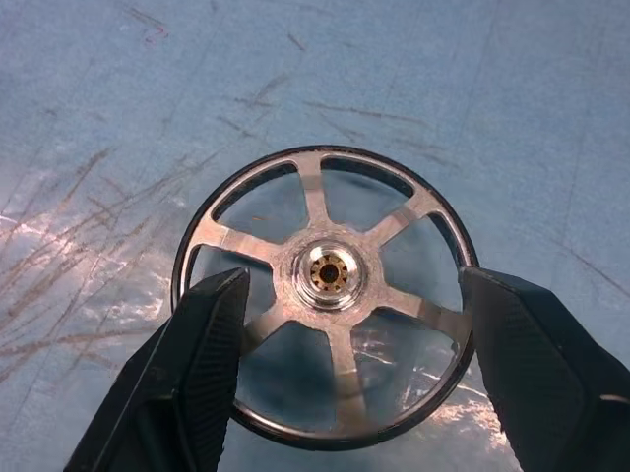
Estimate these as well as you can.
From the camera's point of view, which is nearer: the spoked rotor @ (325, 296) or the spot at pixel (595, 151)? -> the spoked rotor @ (325, 296)
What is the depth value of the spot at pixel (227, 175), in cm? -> 14.4 cm
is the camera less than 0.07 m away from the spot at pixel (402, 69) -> no
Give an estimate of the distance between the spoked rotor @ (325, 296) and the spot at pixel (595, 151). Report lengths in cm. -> 13.5 cm
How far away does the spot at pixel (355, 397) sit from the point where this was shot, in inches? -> 4.0 in
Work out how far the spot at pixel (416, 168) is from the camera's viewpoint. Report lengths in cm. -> 15.0 cm
